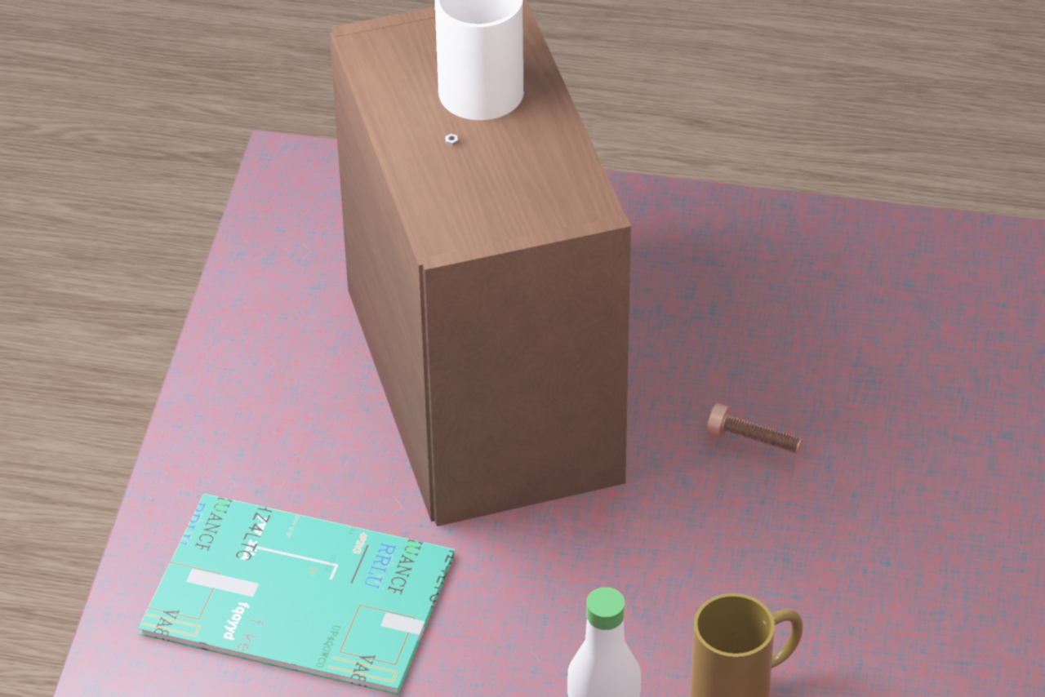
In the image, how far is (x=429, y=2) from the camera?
4.496 m

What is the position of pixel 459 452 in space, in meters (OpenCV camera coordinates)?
(-0.056, 0.093, 2.775)

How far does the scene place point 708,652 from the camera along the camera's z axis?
2613 millimetres

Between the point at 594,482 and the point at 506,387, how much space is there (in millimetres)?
174

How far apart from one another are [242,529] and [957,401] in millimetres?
685

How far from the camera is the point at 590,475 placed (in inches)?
112.19

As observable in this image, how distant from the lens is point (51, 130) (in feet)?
14.154

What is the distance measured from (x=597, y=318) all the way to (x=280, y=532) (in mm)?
364

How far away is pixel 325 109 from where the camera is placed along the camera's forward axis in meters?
4.338

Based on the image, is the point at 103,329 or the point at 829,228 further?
the point at 103,329

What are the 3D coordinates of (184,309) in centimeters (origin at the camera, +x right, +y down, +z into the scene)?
(-44.2, -5.1, 406.8)

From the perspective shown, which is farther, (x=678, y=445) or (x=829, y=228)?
(x=829, y=228)

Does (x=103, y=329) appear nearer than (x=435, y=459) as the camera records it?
No

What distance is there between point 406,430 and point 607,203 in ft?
1.123

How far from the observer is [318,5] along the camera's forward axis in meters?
4.495

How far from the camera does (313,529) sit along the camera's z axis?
2825mm

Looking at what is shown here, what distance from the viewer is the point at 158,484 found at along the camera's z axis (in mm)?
2878
